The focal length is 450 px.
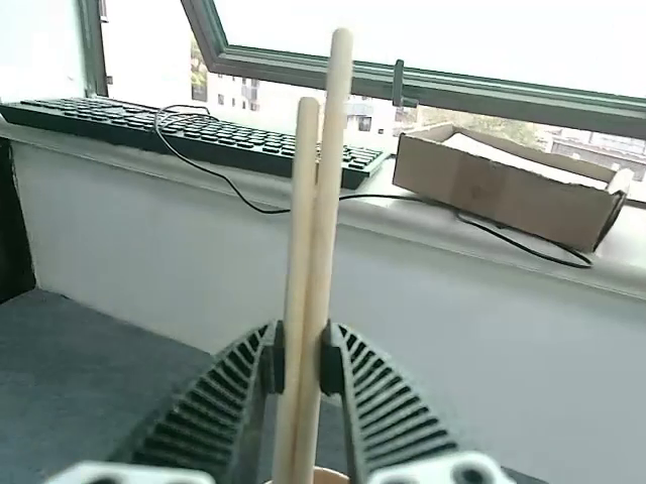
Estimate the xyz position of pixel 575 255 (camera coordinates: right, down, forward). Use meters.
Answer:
(0.208, 0.011, 0.392)

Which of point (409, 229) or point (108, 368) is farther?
point (108, 368)

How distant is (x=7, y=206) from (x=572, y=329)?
77.4 centimetres

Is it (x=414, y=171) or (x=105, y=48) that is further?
(x=105, y=48)

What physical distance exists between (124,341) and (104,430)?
17.2 cm

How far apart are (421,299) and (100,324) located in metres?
0.49

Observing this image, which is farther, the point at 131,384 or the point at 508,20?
the point at 508,20

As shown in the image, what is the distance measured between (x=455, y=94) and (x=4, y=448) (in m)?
0.84

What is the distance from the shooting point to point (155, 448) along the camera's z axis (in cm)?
8.0

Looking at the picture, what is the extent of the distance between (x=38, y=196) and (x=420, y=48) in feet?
2.22

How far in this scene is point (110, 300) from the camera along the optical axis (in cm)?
69.1

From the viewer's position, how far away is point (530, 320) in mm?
438

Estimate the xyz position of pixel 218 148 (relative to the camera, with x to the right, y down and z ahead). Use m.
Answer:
(-0.130, -0.106, 0.514)

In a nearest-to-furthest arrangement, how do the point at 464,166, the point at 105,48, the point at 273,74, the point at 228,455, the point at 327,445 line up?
the point at 228,455 < the point at 464,166 < the point at 327,445 < the point at 105,48 < the point at 273,74

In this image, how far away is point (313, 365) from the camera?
12.8 centimetres

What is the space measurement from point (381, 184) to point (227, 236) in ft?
0.66

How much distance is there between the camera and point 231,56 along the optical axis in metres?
1.03

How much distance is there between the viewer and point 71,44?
755 mm

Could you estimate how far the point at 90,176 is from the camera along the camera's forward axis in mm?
620

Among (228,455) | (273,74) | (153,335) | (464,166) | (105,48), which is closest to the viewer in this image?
(228,455)

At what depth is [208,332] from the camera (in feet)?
2.05

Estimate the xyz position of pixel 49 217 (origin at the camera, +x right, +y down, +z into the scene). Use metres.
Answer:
(-0.424, -0.038, 0.683)

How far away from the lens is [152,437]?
82 millimetres
